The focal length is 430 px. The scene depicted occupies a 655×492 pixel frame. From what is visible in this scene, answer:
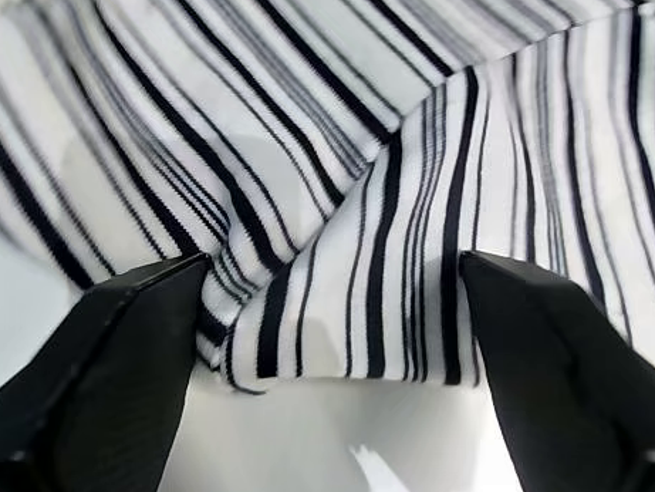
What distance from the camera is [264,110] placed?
107mm

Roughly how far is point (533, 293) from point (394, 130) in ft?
0.191

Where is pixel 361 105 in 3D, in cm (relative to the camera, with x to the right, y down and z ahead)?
(0.9, -3.6, 11.0)

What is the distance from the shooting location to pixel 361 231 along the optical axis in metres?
0.099

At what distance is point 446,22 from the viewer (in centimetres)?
11.8

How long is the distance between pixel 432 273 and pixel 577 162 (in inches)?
2.02

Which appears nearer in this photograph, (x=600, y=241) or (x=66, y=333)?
(x=66, y=333)

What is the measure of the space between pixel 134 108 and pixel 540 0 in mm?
114

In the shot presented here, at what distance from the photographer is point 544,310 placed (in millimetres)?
64

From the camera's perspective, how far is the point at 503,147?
108mm

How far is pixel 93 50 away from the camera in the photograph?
0.107 m

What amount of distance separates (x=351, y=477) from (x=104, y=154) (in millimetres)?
92

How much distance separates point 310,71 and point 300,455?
9.2 centimetres

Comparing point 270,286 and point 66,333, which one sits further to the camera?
point 270,286

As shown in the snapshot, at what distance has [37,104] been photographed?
0.332 feet

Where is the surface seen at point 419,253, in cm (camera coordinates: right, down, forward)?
(2.1, 0.2, 9.9)

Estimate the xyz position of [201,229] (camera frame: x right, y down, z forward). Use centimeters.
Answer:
(-2.9, -0.4, 10.0)

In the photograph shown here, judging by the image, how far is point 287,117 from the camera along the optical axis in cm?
10.7

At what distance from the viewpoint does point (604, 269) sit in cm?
10.5

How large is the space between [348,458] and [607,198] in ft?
0.297
